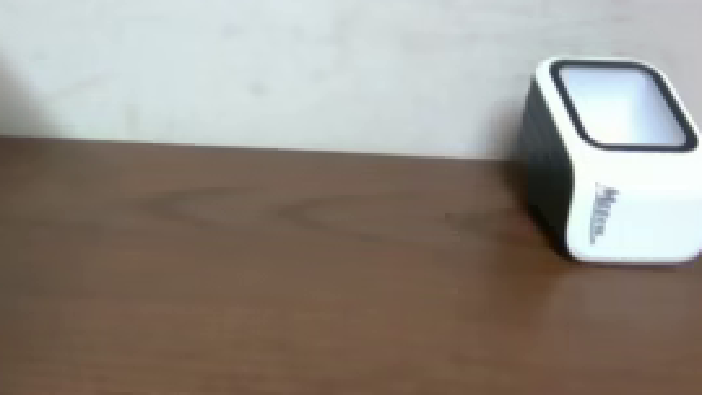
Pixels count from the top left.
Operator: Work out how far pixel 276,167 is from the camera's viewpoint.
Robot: roughly 23.5 inches
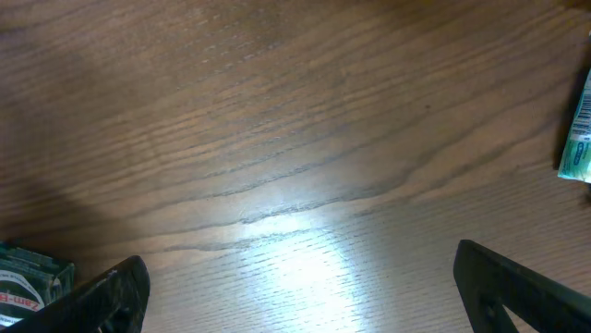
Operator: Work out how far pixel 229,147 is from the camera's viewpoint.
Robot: roughly 8.5 inches
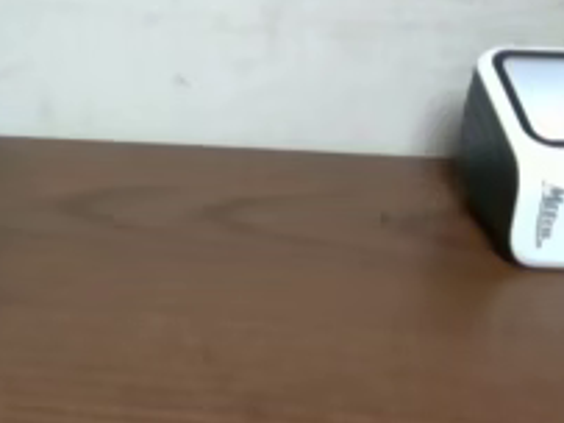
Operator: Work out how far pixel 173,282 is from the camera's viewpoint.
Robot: roughly 18.3 inches
